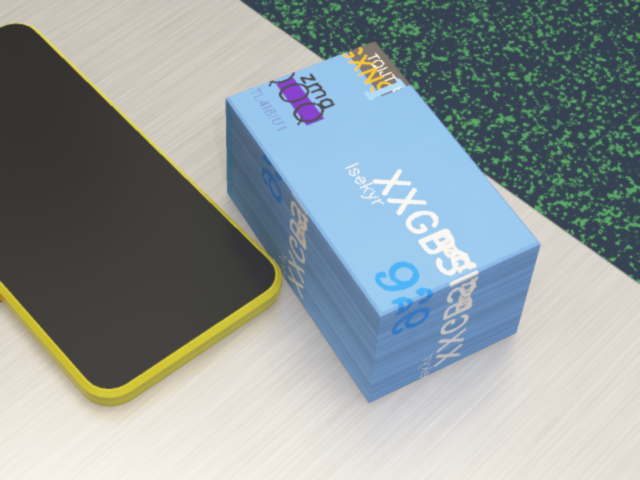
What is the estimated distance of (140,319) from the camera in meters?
0.423

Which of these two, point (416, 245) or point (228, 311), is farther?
point (228, 311)

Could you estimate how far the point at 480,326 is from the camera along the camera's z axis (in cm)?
41.9

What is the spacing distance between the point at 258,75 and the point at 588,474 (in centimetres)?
18.4

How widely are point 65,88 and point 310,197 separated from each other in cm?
11.8

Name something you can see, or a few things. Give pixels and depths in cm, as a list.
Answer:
- box [377,218]: 40.1 cm

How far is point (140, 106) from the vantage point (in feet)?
1.598

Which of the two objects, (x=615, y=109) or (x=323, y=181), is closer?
(x=323, y=181)

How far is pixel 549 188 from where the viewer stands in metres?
1.360

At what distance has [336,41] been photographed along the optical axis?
1469 millimetres

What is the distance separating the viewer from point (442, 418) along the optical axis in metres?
0.416

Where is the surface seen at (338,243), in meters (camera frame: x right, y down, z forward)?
(0.005, 0.001, 0.395)

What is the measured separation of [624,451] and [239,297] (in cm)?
12.3

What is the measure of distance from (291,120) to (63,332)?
93mm

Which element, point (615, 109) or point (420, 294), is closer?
point (420, 294)

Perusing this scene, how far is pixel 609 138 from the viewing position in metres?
1.403

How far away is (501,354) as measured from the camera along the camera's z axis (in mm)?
431

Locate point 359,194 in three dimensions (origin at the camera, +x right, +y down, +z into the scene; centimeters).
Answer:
(1.1, -1.3, 40.7)
